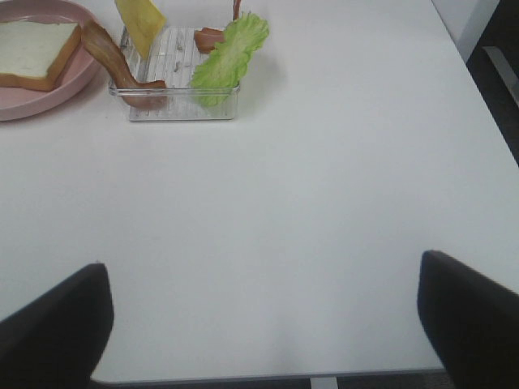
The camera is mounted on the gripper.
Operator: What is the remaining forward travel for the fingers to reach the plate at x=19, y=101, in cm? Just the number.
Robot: 35.6
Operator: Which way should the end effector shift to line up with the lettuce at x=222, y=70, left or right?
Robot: left
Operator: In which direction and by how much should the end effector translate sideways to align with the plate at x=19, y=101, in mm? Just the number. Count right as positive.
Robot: -257
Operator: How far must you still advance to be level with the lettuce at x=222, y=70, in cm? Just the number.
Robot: 34.9
